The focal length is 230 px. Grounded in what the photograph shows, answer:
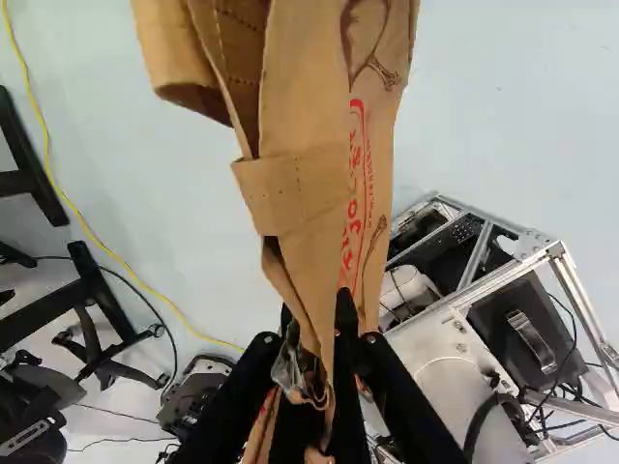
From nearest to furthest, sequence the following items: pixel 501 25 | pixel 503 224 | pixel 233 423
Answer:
pixel 233 423 → pixel 503 224 → pixel 501 25

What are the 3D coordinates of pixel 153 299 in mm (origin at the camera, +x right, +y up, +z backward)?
(-818, -288, -1140)

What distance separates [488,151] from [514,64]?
10.23 inches

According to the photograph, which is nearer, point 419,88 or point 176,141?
point 419,88

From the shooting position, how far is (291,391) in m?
0.10

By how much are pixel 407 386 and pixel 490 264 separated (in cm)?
42.9

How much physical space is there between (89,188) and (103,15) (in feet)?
2.06

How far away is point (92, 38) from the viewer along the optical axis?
0.76 meters

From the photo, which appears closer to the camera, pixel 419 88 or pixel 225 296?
pixel 419 88

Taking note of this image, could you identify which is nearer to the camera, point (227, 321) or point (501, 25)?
point (501, 25)

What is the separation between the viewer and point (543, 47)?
677 millimetres

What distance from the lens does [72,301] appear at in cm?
95.5

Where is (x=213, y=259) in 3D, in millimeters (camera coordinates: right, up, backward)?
(-472, -83, -1036)

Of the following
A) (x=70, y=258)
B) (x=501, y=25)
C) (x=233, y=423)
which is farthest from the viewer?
(x=70, y=258)

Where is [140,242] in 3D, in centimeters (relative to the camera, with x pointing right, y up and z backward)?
(-79.8, -0.5, -103.2)

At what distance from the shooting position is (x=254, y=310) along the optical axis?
1.12 meters

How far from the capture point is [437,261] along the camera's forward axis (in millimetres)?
594

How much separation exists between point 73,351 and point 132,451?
3.789ft

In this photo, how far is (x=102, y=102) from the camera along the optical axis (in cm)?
83.3

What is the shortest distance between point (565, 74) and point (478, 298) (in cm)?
86.4

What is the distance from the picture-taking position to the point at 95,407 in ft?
4.98

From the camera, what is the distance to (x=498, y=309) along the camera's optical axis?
16.89 inches

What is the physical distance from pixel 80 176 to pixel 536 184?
5.826 ft
